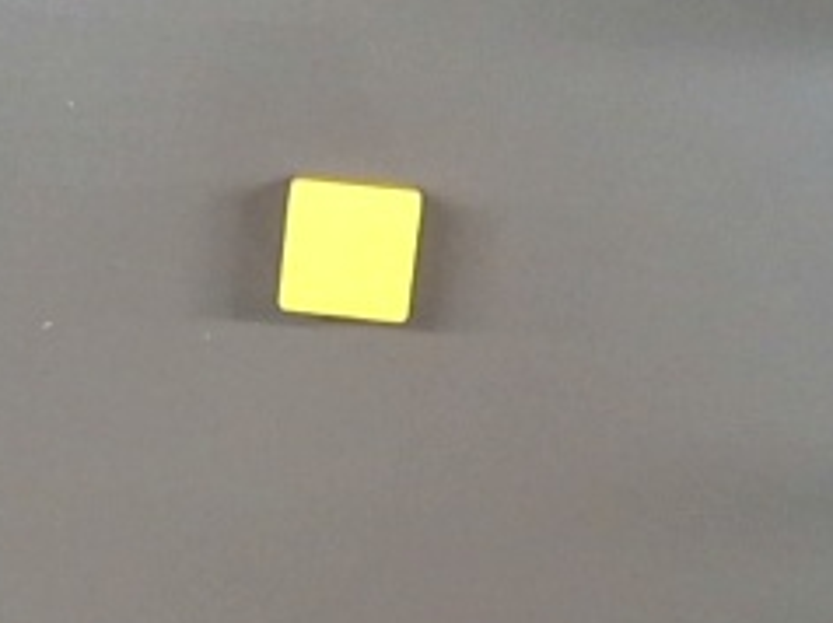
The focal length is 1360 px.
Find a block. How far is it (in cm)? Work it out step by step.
Location: (351, 229)
Opposite edges: (344, 316), (357, 184)
Size in the image = √((357 − 344)² + (316 − 184)²) = 133 px
True size ≈ 5.0 cm
Distance from the camera = focal length × true size / size in the image = 1360 × 5.0 / 133 = 51.1 cm
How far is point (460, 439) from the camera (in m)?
0.575
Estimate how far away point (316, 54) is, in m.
0.540
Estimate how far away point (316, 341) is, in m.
0.568
